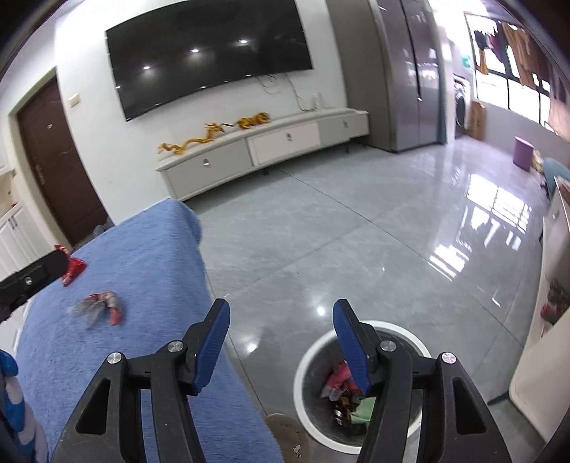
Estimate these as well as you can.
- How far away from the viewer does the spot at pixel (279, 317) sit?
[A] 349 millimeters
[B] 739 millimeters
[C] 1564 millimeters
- B
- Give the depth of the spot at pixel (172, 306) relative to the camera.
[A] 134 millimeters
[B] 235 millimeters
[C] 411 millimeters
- B
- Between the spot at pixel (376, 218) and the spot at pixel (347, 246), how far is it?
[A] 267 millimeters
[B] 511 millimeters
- A
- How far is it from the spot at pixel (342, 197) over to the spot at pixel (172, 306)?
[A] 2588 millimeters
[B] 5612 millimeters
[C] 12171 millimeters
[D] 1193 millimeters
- D
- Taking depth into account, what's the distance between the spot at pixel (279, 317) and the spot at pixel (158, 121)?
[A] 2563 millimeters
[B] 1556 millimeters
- B
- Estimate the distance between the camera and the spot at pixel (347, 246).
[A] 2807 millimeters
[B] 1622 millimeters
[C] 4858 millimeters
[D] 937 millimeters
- D
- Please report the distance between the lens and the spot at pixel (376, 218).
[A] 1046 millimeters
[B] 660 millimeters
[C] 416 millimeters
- A
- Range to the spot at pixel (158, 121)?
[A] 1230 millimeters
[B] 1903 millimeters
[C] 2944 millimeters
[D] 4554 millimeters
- A
